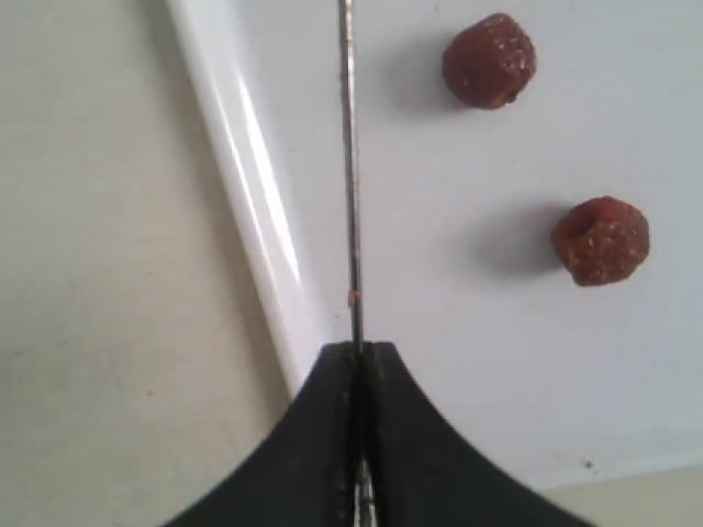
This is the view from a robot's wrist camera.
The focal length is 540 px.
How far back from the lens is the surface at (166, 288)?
20.3 cm

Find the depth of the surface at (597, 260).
16.6 cm

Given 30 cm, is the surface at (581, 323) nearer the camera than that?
Yes

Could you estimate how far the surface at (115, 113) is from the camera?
18.8 cm

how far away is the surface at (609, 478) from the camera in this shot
20.7 cm

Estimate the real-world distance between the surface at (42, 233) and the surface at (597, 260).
19.2 cm

